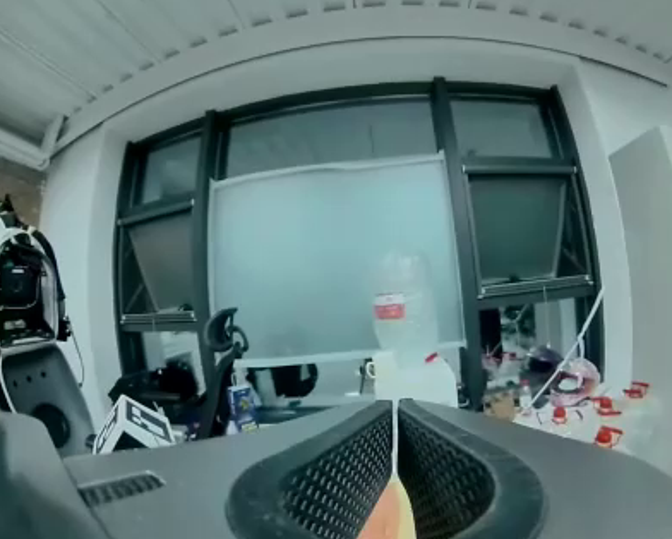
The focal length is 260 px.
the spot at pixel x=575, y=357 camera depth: 1.0 meters
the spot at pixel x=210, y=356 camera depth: 1.6 meters
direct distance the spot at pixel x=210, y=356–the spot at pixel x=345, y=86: 2.0 meters
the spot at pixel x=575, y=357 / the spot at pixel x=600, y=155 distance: 1.3 meters
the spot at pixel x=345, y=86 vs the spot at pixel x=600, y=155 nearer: The spot at pixel x=600, y=155
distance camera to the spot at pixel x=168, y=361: 1.9 meters
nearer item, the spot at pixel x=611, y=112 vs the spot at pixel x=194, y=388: The spot at pixel x=611, y=112
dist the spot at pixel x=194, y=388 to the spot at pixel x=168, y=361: 0.3 meters
